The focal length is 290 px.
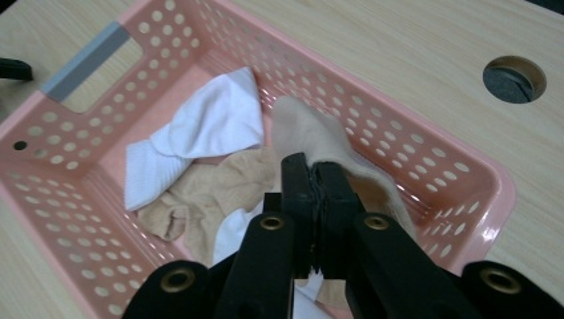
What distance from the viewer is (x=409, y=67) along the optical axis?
10.74 inches

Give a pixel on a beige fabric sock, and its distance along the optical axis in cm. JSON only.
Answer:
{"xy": [319, 141], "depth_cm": 12.2}

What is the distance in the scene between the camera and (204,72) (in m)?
0.302

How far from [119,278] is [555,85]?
38.2 cm

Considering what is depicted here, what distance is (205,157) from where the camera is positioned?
0.267 meters

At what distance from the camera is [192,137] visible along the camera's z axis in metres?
0.251

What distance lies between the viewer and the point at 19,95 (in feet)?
1.102

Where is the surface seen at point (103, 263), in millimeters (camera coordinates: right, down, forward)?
(-125, 73, 201)

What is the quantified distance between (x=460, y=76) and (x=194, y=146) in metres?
0.248

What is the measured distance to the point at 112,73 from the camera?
1.060 feet

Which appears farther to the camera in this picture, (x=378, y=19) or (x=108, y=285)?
(x=378, y=19)

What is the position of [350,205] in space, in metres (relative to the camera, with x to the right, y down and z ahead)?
(0.018, 0.012, 0.076)

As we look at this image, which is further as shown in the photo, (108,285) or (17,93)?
(17,93)

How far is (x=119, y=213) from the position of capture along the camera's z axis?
26.5 centimetres

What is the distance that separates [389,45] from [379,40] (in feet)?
0.036

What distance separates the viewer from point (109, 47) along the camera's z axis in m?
0.233

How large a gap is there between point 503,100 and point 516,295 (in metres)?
0.263
